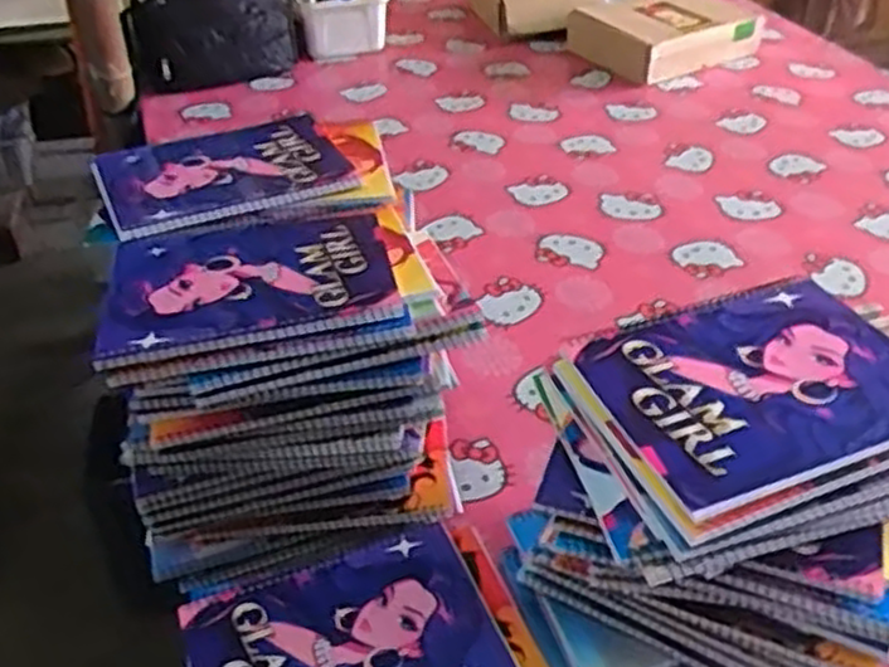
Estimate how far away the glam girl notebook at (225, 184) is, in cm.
76.0
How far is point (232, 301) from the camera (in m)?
0.62
